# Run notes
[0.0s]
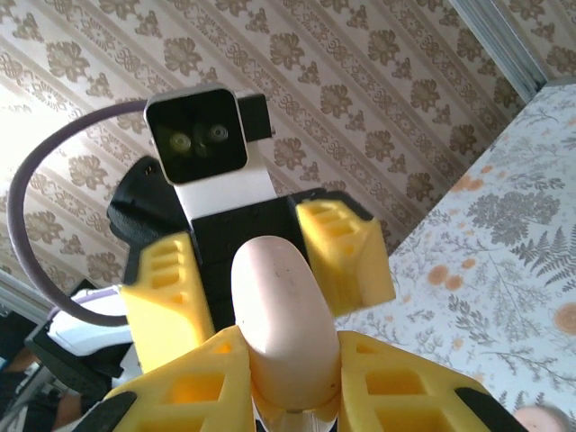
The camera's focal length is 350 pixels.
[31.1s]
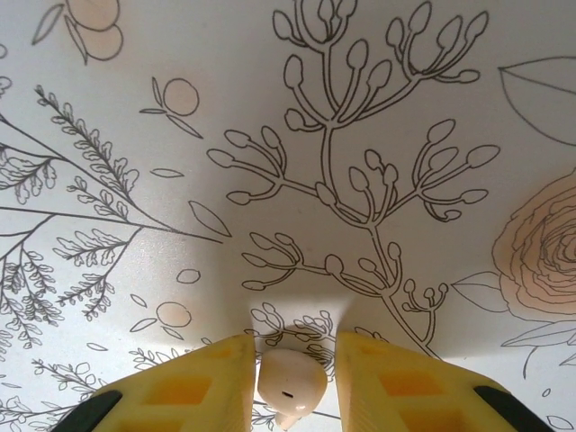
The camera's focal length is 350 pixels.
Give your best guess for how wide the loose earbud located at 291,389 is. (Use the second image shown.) Approximately 0.7 inches
